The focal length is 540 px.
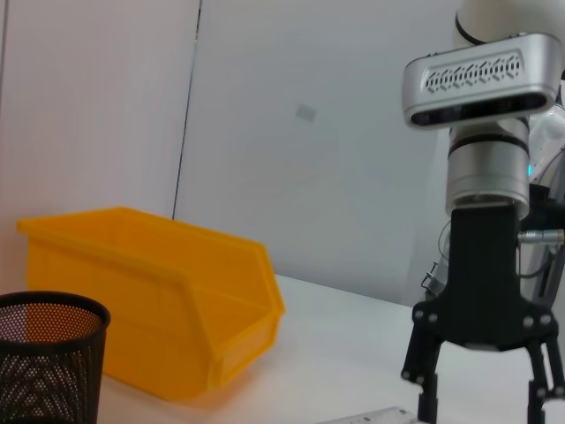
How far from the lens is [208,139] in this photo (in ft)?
2.91

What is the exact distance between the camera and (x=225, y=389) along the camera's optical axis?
0.49 metres

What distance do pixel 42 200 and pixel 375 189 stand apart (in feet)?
1.60

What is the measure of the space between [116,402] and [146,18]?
1.624 feet

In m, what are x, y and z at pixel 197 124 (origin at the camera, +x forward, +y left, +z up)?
(0.887, 0.131, 0.149)

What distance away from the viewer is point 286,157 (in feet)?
2.85

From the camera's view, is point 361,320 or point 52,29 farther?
point 361,320

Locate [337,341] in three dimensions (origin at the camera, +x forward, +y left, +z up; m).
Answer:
(0.645, -0.073, -0.152)

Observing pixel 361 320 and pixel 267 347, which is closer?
pixel 267 347

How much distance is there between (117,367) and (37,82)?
295mm

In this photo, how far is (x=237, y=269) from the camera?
547 millimetres

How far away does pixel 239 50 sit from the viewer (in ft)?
2.82

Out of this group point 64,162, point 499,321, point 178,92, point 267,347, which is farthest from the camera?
point 178,92

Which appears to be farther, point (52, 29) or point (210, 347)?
point (52, 29)

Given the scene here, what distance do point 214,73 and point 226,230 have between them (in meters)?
0.26

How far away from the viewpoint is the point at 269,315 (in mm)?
520

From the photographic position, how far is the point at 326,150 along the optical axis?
855 millimetres

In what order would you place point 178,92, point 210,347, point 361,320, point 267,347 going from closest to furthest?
point 210,347 < point 267,347 < point 361,320 < point 178,92

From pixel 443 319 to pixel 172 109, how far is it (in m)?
0.62

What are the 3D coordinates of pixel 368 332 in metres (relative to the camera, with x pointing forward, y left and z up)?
(0.687, -0.117, -0.151)

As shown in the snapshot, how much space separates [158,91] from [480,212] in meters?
0.57

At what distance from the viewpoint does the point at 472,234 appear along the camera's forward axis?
0.33 metres

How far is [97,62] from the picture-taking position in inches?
24.89
